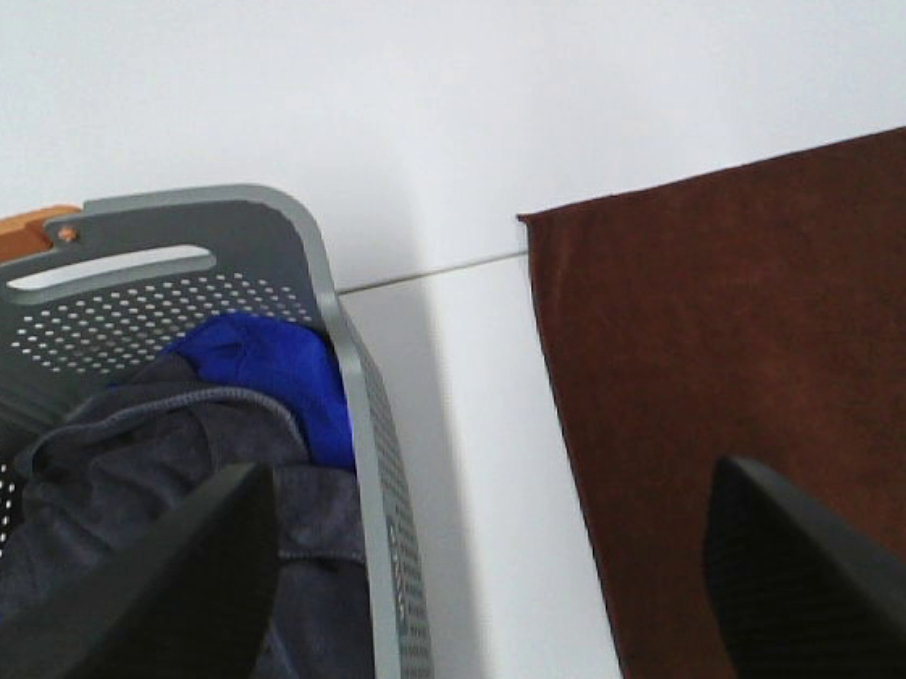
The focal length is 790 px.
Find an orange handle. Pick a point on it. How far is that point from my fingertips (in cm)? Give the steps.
Where the fingertips would meet: at (488, 517), depth ≈ 12.1 cm
Orange handle: at (10, 238), depth ≈ 39.7 cm
Ahead = object depth - fingertip depth = 39.7 - 12.1 = 27.6 cm
Right of the fingertips ≈ -23.6 cm
Down from the fingertips ≈ -6.6 cm
Total distance = sqrt(ahead^2 + right^2 + down^2) = sqrt(27.6^2 + (-23.6)^2 + (-6.6)^2) = 36.9 cm
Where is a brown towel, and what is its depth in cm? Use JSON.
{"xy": [800, 311], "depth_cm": 53.0}
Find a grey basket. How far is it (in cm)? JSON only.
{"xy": [52, 343], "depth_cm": 47.8}
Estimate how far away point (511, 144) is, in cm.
60.5
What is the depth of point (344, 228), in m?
0.59
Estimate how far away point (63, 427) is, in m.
0.47
